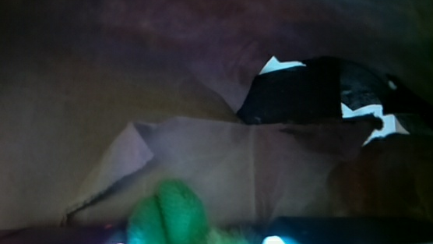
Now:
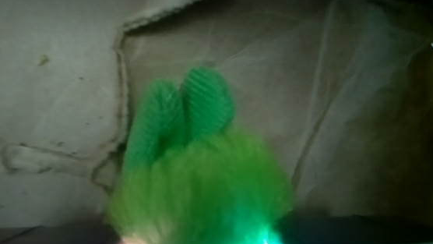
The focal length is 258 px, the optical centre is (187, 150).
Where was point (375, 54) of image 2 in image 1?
[295, 176]
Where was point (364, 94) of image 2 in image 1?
[292, 210]
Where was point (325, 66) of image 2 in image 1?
[255, 189]
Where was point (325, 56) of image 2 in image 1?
[254, 180]
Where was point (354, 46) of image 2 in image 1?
[276, 169]
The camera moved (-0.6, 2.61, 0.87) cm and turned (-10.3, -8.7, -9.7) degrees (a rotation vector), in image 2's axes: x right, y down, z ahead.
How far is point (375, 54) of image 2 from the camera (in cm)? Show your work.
Same point in image 1: (295, 176)
Lens distortion: too large to triangulate
Depth ~ 6.5 cm
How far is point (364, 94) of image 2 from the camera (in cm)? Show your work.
Same point in image 1: (292, 210)
Lens distortion: too large to triangulate
Depth ~ 6.7 cm
